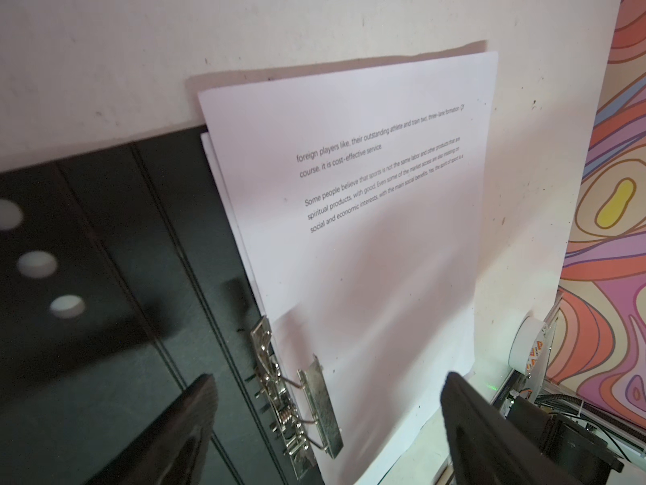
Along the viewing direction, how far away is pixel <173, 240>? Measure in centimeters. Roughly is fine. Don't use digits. ten centimetres
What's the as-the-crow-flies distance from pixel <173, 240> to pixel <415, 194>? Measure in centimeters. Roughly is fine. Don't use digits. fifteen centimetres
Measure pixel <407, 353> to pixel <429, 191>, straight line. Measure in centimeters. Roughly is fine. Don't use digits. twelve centimetres
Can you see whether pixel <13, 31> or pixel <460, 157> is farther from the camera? pixel <460, 157>
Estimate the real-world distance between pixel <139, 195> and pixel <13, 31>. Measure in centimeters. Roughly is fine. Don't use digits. four centimetres
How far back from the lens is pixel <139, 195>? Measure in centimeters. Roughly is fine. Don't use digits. nine centimetres
